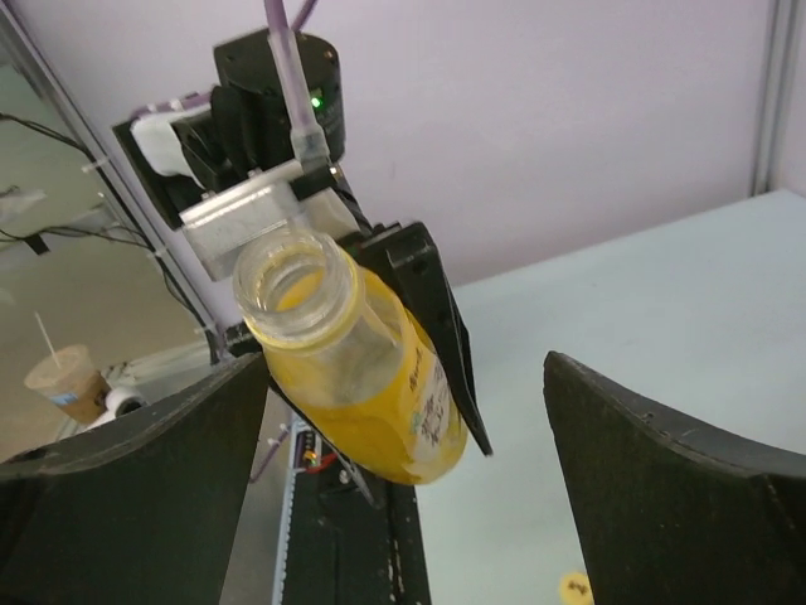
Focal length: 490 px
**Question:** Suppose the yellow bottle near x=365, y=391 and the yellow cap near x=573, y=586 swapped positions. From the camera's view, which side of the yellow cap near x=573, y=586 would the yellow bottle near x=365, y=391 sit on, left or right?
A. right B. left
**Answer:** A

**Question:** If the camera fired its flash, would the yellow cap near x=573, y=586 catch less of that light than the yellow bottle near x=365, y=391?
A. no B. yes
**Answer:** B

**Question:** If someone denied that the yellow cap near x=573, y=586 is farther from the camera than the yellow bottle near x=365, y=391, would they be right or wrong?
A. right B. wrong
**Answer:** B

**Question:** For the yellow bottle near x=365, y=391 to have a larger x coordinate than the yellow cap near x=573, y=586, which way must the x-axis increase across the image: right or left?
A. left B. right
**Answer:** A

